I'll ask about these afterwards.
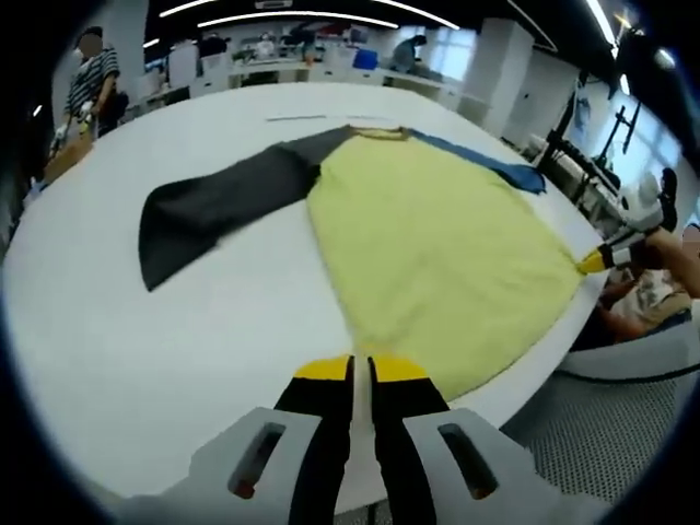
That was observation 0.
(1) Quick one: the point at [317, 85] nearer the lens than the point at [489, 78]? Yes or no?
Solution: yes
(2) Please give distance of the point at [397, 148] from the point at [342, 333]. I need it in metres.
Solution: 0.327 m
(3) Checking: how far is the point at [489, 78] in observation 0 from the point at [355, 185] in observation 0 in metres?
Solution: 4.311 m
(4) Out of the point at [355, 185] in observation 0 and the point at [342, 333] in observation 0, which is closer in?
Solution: the point at [342, 333] in observation 0
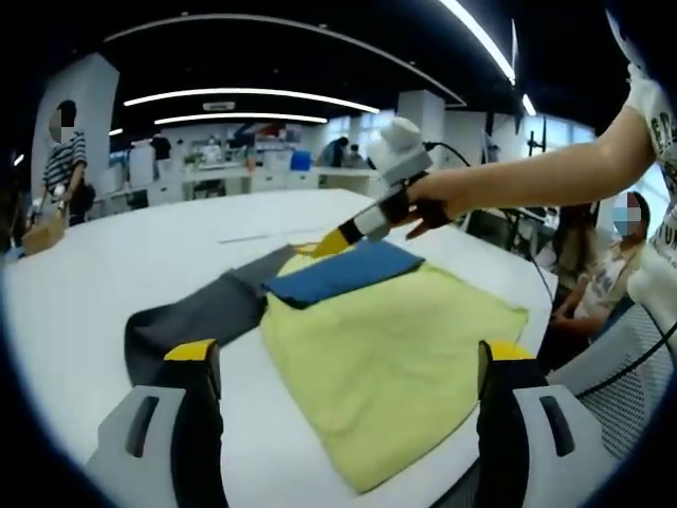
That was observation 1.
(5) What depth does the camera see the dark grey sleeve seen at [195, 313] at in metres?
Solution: 0.238 m
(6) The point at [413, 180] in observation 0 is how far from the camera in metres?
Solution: 0.290 m
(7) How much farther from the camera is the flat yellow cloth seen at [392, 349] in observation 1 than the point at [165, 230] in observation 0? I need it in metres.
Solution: 0.067 m
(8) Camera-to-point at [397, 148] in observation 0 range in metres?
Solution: 0.361 m
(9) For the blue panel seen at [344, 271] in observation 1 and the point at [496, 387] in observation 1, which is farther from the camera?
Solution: the blue panel seen at [344, 271] in observation 1
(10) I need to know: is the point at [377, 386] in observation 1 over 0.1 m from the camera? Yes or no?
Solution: yes
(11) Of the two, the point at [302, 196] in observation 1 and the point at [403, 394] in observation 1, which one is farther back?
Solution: the point at [302, 196] in observation 1
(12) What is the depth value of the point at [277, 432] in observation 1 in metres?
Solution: 0.132 m
